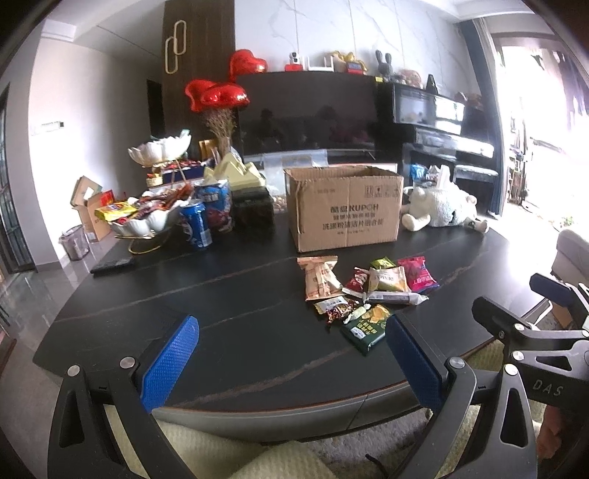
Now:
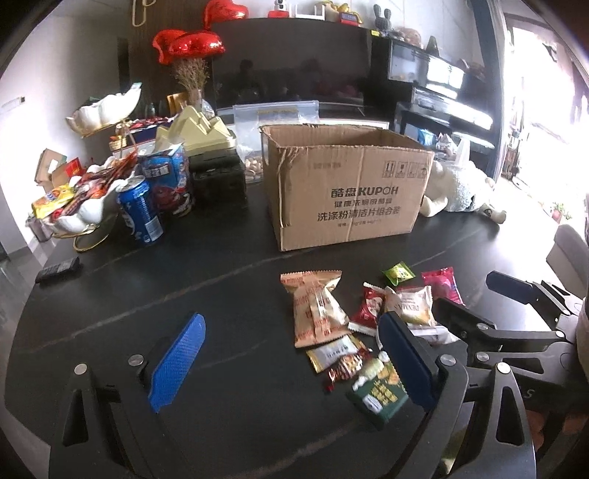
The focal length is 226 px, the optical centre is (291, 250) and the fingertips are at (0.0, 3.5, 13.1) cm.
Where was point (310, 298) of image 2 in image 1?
[316, 269]
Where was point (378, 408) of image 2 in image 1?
[362, 336]
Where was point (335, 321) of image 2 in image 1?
[333, 285]
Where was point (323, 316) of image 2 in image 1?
[324, 281]
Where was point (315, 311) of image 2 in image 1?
[319, 277]
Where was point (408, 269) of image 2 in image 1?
[390, 261]
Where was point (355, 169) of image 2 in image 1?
[344, 193]
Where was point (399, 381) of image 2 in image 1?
[378, 321]
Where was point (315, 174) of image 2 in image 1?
[319, 197]
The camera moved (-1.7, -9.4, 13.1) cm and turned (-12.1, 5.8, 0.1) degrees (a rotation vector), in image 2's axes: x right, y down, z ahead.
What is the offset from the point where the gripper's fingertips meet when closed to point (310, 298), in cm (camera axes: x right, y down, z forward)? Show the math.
In image 1: (316, 269)
Lens distortion: small
Corrected for the turn = (316, 269) rotated by (12.1, -5.8, -0.1) degrees = (293, 221)
Parallax in y = 221 - 298 = -77 px
Pixels from centre = 221 - 250 = -29 px
Depth = (focal length * move down - pixels from centre * move ahead) / parallax = (226 * (-9.4) - (-29) * 13.1) / (-77) = (-2124.4 - (-379.9)) / (-77) = -1744.5 / (-77) = 22.7 cm
Right of the camera = (x - centre x) * depth / focal length = (310 - 291) * 22.7 / 226 = 1.9 cm
Down from the camera = (y - centre y) * depth / focal length = (298 - 250) * 22.7 / 226 = 4.8 cm
Offset = (right, down, depth) - fingertips = (1.9, 4.8, 22.7) - (0.0, 3.5, 13.1) = (1.9, 1.3, 9.6) cm
Between the fingers? no
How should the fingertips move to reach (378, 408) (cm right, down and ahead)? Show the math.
In image 1: (362, 336)
Lens distortion: too large to triangulate
Depth: about 15.9 cm
Right of the camera: about 7.9 cm
Down from the camera: about 14.5 cm
Offset = (right, down, depth) - fingertips = (7.9, 14.5, 15.9) - (0.0, 3.5, 13.1) = (7.9, 11.0, 2.8) cm
Between the fingers? no
